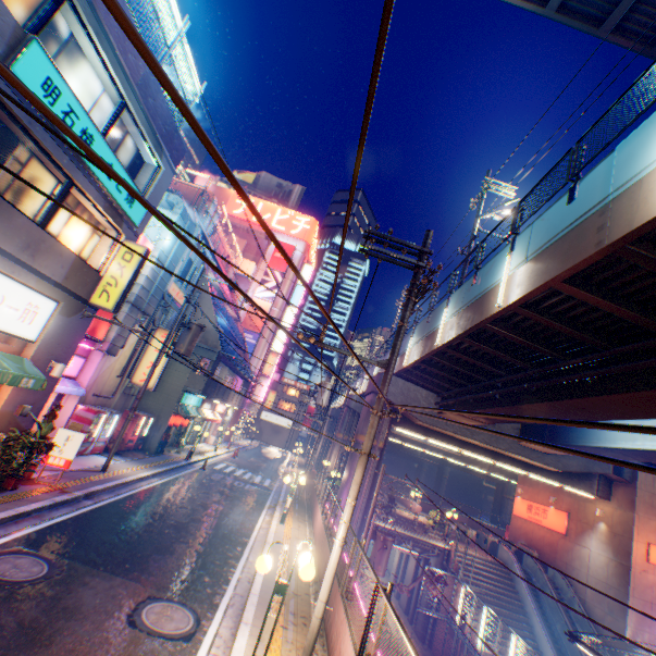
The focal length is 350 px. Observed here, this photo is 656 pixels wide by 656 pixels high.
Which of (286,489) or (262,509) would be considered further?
(286,489)

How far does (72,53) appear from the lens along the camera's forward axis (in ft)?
29.7

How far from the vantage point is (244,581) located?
9.69 meters

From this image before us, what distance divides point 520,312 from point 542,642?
2095 cm

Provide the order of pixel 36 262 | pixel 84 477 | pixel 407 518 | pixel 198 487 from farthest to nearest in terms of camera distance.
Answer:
pixel 407 518 → pixel 198 487 → pixel 84 477 → pixel 36 262

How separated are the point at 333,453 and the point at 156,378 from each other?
69.4 feet

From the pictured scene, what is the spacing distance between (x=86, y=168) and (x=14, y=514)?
9.20 meters

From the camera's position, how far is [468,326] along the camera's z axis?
12.4m

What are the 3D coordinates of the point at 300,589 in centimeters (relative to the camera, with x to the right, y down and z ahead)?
(-78, 752, 991)

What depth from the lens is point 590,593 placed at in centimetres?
2175

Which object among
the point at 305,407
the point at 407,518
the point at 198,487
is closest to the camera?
the point at 198,487

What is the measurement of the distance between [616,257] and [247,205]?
8.76 metres

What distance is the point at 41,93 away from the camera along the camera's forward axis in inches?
312

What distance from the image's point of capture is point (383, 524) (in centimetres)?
2404

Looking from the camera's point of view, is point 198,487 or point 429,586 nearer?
point 429,586

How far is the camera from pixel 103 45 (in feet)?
29.9

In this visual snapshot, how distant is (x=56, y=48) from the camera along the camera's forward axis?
862 cm

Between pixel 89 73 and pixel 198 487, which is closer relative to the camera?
pixel 89 73

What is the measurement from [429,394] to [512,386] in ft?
28.6

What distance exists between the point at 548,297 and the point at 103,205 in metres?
13.4

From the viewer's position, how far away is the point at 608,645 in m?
12.3

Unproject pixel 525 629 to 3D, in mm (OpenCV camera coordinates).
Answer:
(11550, 17573, 19790)

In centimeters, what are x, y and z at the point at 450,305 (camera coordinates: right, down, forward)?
(539, -100, 1518)
